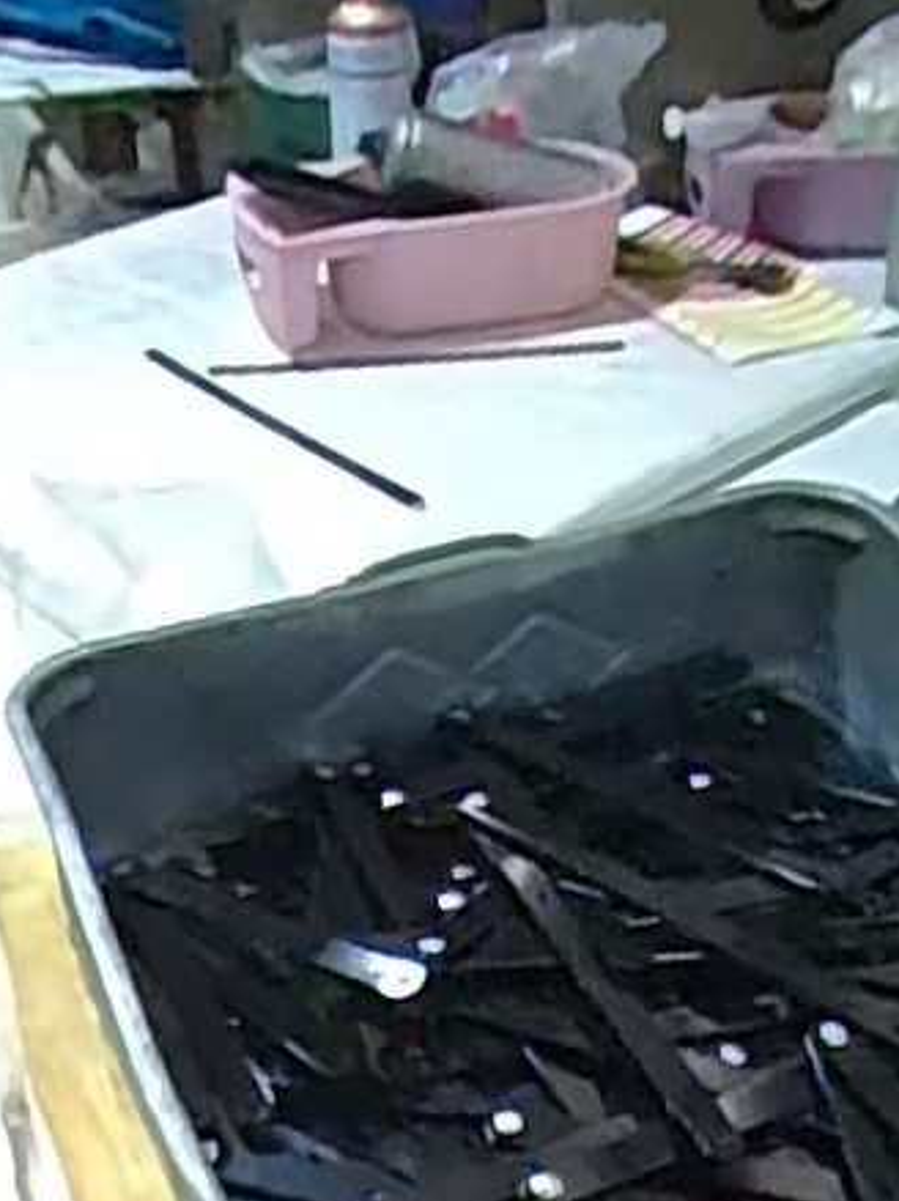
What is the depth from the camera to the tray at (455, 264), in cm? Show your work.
Edges: (231, 245), (624, 210)
Actual span parallel to the image plane: about 28.7 cm
Span in pixels = sqrt((624 - 231)^2 + (245 - 210)^2) = 395 px
Focal length: about 1720 px
Depth = focal length * actual span / span in pixels = 1720 * 28.7 / 395 = 125.0 cm
